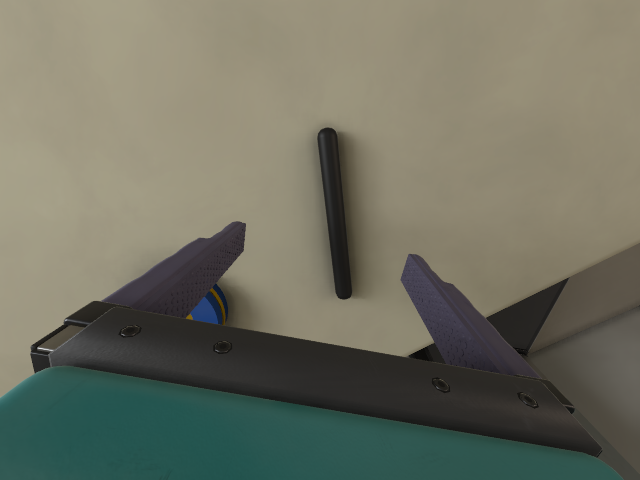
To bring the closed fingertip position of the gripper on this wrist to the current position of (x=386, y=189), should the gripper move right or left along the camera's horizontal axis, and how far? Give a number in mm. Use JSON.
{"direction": "right", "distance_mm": 60}

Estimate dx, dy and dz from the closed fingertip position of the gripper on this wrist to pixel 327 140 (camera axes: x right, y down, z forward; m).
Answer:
(0.002, -0.094, 0.013)

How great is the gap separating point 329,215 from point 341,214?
0.011 metres

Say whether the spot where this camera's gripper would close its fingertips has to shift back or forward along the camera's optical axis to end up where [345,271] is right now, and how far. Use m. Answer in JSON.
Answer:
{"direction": "forward", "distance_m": 0.052}

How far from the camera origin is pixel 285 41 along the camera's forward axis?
0.214m

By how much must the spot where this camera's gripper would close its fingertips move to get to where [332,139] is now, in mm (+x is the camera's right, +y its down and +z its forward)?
(6, -95, 13)

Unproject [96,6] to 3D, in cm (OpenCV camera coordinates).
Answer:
(-18.1, -18.9, 21.0)

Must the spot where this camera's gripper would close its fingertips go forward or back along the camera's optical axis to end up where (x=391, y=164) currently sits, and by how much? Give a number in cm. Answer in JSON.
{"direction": "forward", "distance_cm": 3.4}

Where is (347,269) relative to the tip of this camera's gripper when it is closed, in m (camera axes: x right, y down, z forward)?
(0.023, 0.020, 0.053)

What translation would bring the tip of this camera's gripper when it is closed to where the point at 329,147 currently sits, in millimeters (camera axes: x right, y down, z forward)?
(4, -89, 14)

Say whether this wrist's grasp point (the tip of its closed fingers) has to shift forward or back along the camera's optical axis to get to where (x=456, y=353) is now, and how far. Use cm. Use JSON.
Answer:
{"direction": "back", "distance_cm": 8.6}

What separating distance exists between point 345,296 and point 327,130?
16.0 cm

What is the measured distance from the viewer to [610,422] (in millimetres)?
877

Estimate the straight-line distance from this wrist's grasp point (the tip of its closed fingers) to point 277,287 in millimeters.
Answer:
105

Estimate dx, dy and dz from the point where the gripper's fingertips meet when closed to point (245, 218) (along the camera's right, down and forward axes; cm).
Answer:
(-8.0, -3.1, 5.6)

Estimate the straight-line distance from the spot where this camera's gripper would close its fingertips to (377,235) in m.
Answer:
0.080

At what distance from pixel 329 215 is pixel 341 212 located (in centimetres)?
1.2

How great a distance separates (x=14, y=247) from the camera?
283mm

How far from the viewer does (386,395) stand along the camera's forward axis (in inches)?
2.49

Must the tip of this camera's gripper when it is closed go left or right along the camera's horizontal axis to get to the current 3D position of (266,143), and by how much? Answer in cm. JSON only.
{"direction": "left", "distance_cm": 5.4}
